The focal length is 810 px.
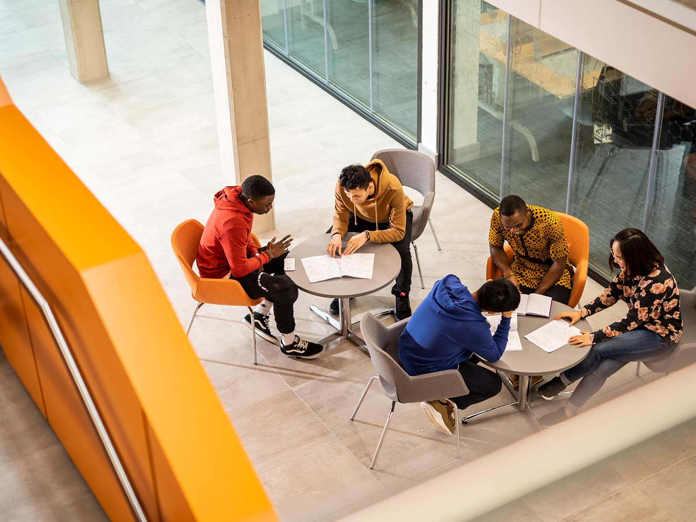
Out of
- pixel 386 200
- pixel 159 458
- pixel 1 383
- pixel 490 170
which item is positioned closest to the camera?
pixel 159 458

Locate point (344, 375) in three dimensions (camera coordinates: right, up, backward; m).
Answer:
(-0.03, -0.85, -6.05)

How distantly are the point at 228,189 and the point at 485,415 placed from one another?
2349mm

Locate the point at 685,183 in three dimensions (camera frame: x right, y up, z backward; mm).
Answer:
(2510, 576, -6098)

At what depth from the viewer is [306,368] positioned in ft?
20.1

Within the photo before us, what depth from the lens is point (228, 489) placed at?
2263mm

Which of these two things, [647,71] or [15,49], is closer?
[647,71]

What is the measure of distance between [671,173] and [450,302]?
99.5 inches

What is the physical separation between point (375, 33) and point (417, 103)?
1.05m

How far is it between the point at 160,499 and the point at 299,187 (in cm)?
611

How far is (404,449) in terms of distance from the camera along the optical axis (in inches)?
213

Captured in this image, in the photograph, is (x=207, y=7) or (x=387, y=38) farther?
(x=387, y=38)

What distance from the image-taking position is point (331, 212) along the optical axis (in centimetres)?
800

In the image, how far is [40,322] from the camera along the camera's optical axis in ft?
9.95

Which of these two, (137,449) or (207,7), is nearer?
(137,449)

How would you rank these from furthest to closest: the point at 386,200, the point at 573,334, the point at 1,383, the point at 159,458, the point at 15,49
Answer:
the point at 15,49 > the point at 386,200 > the point at 573,334 > the point at 1,383 > the point at 159,458

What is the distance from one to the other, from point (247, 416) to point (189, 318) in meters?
1.29

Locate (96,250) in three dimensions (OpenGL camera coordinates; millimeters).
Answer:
(-766, 31, -2460)

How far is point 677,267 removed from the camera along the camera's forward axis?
6428 mm

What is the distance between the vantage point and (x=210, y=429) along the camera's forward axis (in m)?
2.33

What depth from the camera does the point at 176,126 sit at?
9664 mm

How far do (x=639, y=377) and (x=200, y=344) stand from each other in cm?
328

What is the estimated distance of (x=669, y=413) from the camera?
105cm
